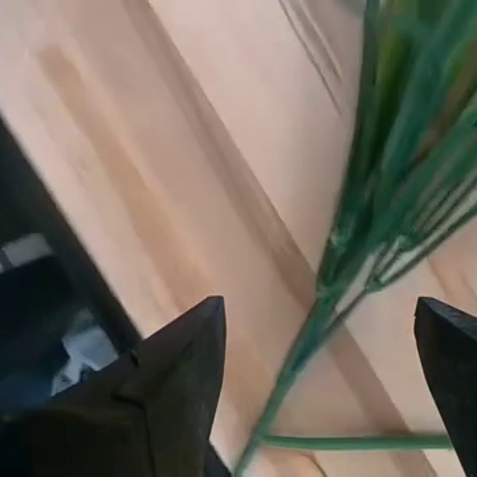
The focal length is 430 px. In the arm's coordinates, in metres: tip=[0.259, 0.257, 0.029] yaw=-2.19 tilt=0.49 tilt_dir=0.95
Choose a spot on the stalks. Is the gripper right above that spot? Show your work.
Stalks: at (386, 211)
Spot straight below the gripper: (370, 262)
Offset right in the picture ≈ 0.004 m
Offset up in the picture ≈ 0.019 m
Picture right, in the arm's axes = (cos(yaw), sin(yaw)) = (cos(-2.19), sin(-2.19)) = (-0.580, -0.814)
Picture up, in the arm's axes = (-sin(yaw), cos(yaw)) = (0.814, -0.580)
Move = offset right × picture right + offset up × picture up = 0.004 × (-0.580, -0.814) + 0.019 × (0.814, -0.580) = (0.013, -0.014) m
Target = tip + move = (0.259, 0.257) + (0.013, -0.014) = (0.272, 0.243) m
Length of the move = √(0.013² + (-0.014)²) = 0.019 m
Lined up (within 0.02 m)? 0.019 < 0.02, so yes
